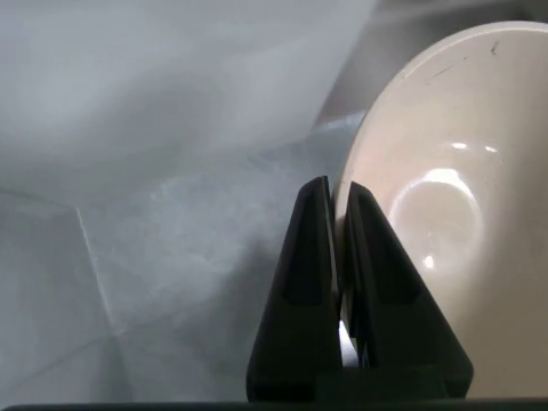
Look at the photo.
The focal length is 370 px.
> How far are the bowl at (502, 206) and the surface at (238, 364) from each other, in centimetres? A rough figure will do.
70 cm
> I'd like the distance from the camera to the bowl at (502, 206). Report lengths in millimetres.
157 mm
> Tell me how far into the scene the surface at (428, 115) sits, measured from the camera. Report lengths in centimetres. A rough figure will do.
14 cm
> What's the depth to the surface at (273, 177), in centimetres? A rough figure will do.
75 cm
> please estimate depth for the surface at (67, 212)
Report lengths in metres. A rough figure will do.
0.65 m
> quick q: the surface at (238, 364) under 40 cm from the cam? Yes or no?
no
